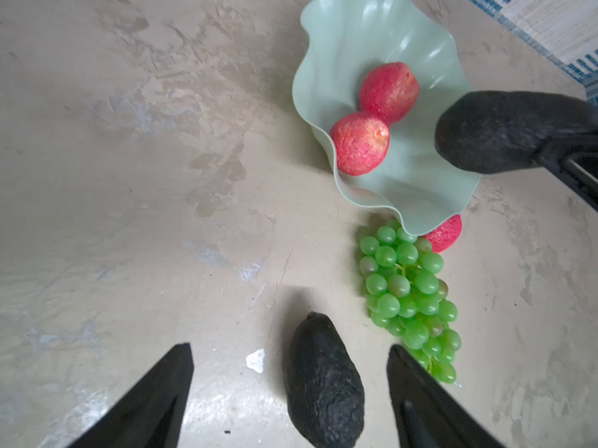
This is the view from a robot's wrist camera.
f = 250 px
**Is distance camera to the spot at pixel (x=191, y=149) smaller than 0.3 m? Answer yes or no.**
yes

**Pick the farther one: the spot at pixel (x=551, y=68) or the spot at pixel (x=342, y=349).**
the spot at pixel (x=551, y=68)

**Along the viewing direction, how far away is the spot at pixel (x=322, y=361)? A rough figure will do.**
0.19 m

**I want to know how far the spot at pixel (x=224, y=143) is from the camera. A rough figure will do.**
0.22 m

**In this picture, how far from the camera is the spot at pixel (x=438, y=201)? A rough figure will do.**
0.27 m

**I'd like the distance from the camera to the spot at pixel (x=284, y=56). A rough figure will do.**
0.26 m

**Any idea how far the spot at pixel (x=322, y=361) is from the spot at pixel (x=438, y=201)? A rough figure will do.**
0.19 m

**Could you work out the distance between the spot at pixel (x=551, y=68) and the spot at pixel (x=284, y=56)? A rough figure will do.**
0.63 m

